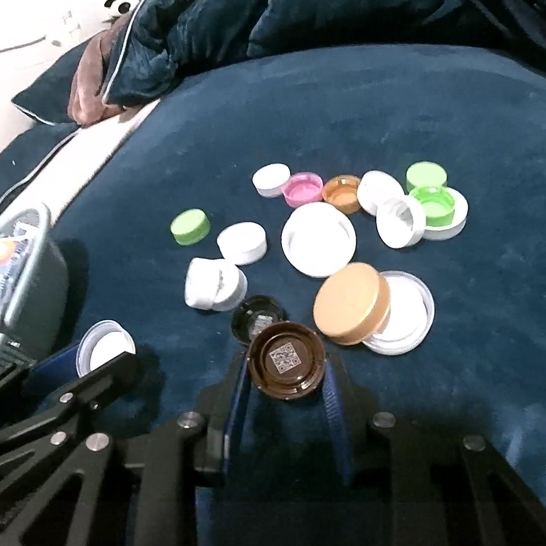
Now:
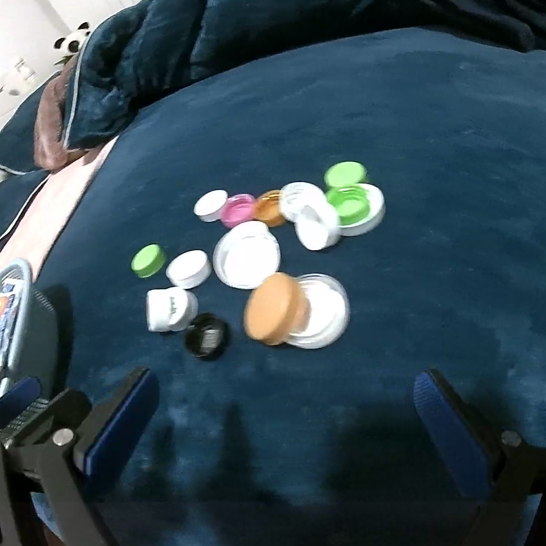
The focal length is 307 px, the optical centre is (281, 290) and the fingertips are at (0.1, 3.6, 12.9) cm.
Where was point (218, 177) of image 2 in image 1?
[275, 153]
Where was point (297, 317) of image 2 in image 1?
[383, 318]
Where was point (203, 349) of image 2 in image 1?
[252, 336]
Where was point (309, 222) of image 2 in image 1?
[392, 217]
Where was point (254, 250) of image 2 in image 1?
[325, 235]
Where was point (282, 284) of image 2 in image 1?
[370, 277]
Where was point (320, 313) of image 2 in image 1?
[401, 317]
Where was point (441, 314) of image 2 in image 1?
[517, 336]
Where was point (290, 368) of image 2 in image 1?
[359, 373]
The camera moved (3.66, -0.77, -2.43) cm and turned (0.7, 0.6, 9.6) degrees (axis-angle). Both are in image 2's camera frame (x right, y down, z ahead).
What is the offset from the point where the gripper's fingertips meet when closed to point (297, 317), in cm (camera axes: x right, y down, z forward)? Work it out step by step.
Same point in image 1: (383, 318)
Lens distortion: small
Corrected for the turn = (383, 318) rotated by (-0.7, -0.6, -9.6) degrees = (383, 305)
Shift in x = 383 - 297 = 86 px
Pixels from centre = 383 - 281 = 102 px
Depth = (focal length * move right - pixels from centre * move ahead) / shift = (307 * 3.66 - 102 * (-2.43)) / 86 = (1123.62 - (-247.86)) / 86 = 1371.48 / 86 = 15.9 cm
Right of the camera = (x - centre x) * depth / focal length = (297 - 281) * 15.9 / 307 = 0.8 cm
Down from the camera = (y - centre y) * depth / focal length = (317 - 290) * 15.9 / 307 = 1.4 cm
Offset = (right, down, depth) - fingertips = (0.8, 1.4, 15.9) - (0.1, 3.6, 12.9) = (0.7, -2.2, 3.0) cm
Would closing now pinch that exact spot? no
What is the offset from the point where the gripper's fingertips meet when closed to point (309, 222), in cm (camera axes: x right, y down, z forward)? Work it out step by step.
Same point in image 1: (392, 217)
Lens distortion: small
Corrected for the turn = (392, 217) rotated by (-0.7, -0.6, -9.6) degrees = (375, 204)
Shift in x = 375 - 309 = 66 px
Pixels from centre = 375 - 281 = 94 px
Depth = (focal length * move right - pixels from centre * move ahead) / shift = (307 * 3.66 - 94 * (-2.43)) / 66 = (1123.62 - (-228.42)) / 66 = 1352.04 / 66 = 20.5 cm
Right of the camera = (x - centre x) * depth / focal length = (309 - 281) * 20.5 / 307 = 1.9 cm
Down from the camera = (y - centre y) * depth / focal length = (222 - 290) * 20.5 / 307 = -4.5 cm
Offset = (right, down, depth) - fingertips = (1.9, -4.5, 20.5) - (0.1, 3.6, 12.9) = (1.8, -8.1, 7.6) cm
Would closing now pinch that exact spot? no
